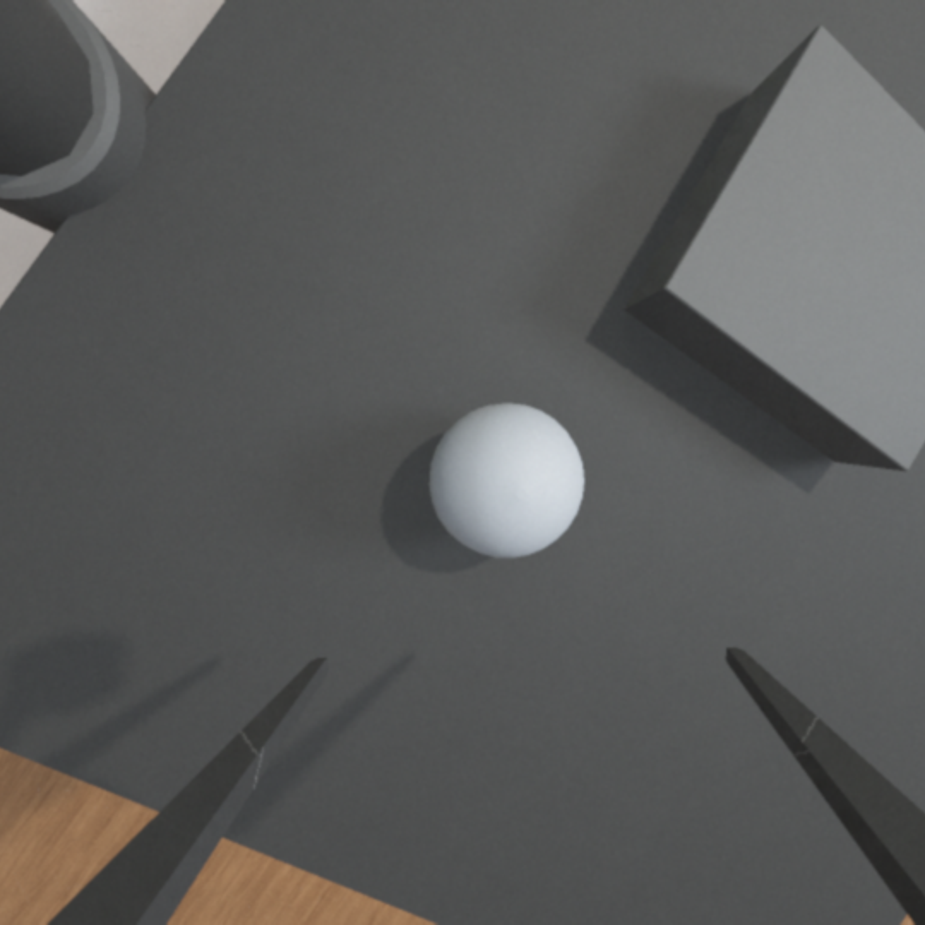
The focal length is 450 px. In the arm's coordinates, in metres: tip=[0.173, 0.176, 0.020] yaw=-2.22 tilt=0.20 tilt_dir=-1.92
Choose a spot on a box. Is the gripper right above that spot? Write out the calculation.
Box: at (835, 262)
Going straight down, the gripper lands at: (486, 550)
Offset right in the image ≈ 0.180 m
Offset up in the image ≈ 0.127 m
Image right, in the arm's axes = (cos(yaw), sin(yaw)) = (cos(-2.22), sin(-2.22)) = (-0.605, -0.797)
Image up, in the arm's axes = (-sin(yaw), cos(yaw)) = (0.797, -0.605)
Move = offset right * image right + offset up * image up = 0.180 * (-0.605, -0.797) + 0.127 * (0.797, -0.605) = (-0.008, -0.220) m
Target = tip + move = (0.173, 0.176) + (-0.008, -0.220) = (0.165, -0.044) m
Length of the move = sqrt((-0.008)^2 + (-0.220)^2) = 0.220 m
Lined up (within 0.02 m)? 0.220 >= 0.02, so no
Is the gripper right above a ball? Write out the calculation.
Ball: at (506, 480)
Going straight down, the gripper lands at: (486, 550)
Offset right in the image ≈ 0.007 m
Offset up in the image ≈ 0.032 m
Image right, in the arm's axes = (cos(yaw), sin(yaw)) = (cos(-2.22), sin(-2.22)) = (-0.605, -0.797)
Image up, in the arm's axes = (-sin(yaw), cos(yaw)) = (0.797, -0.605)
Move = offset right * image right + offset up * image up = 0.007 * (-0.605, -0.797) + 0.032 * (0.797, -0.605) = (0.021, -0.025) m
Target = tip + move = (0.173, 0.176) + (0.021, -0.025) = (0.194, 0.151) m
Length of the move = sqrt(0.021^2 + (-0.025)^2) = 0.033 m
Lined up (within 0.02 m)? 0.033 >= 0.02, so no
